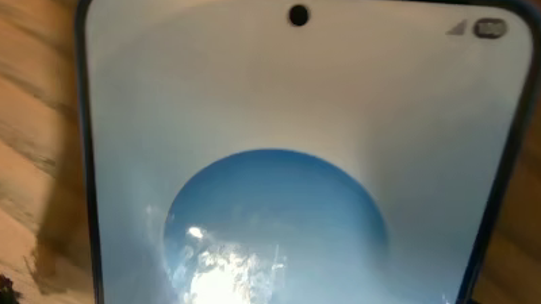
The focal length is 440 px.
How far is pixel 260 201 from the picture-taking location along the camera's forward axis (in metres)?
0.084

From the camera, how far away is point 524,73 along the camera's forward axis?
0.076 metres

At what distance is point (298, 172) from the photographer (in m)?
0.082

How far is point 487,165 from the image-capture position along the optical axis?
8.1 centimetres

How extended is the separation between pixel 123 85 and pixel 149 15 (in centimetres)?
1.3

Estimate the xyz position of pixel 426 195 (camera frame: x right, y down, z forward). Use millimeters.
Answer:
(28, 8, 83)

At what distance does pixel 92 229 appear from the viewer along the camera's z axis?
0.296ft

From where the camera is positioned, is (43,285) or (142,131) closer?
(142,131)

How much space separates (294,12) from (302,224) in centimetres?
3.9

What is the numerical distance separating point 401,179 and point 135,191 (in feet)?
0.165

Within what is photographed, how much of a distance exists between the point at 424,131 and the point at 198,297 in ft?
0.185

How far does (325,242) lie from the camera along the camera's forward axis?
0.285 feet

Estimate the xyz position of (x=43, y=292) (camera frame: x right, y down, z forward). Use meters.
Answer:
(-0.057, 0.035, 0.104)

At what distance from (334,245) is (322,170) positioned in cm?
1.6

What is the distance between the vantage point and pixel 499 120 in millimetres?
79

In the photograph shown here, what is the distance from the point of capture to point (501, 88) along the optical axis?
0.077 metres

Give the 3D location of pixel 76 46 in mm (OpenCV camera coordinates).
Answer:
(-37, -20, 80)

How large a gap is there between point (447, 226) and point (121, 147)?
6.3cm

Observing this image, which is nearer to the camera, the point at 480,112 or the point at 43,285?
the point at 480,112

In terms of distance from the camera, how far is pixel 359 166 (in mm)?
81

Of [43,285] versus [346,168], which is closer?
[346,168]
